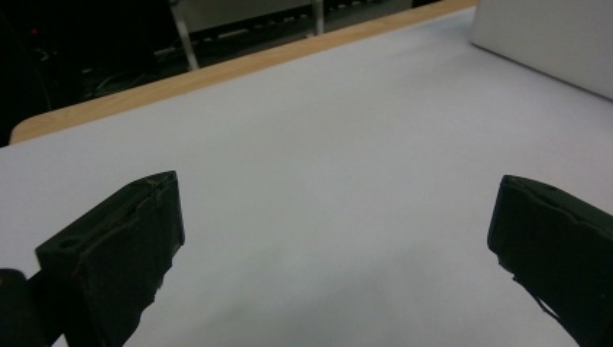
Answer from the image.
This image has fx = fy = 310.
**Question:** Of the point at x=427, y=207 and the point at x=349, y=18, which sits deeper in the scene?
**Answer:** The point at x=349, y=18

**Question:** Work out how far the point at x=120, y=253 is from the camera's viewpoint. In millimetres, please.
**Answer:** About 64 mm

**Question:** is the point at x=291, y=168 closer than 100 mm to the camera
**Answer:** No

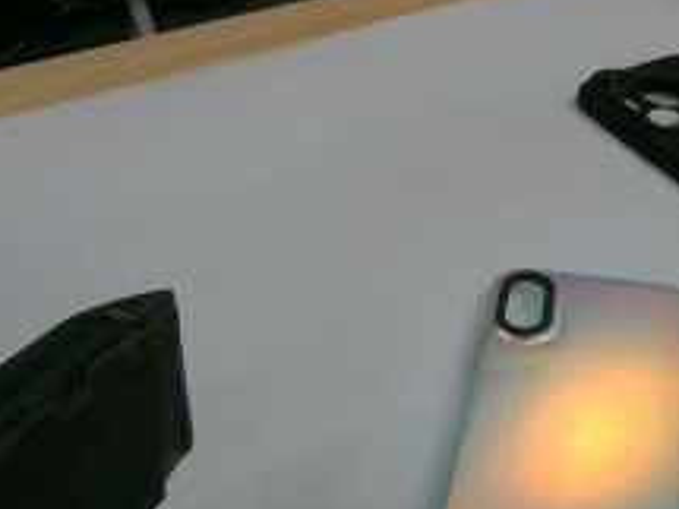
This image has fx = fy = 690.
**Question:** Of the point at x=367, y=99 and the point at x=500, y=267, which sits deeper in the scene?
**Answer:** The point at x=367, y=99

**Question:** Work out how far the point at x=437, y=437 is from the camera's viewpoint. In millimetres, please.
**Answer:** About 209 mm

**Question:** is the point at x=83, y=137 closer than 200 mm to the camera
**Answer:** No

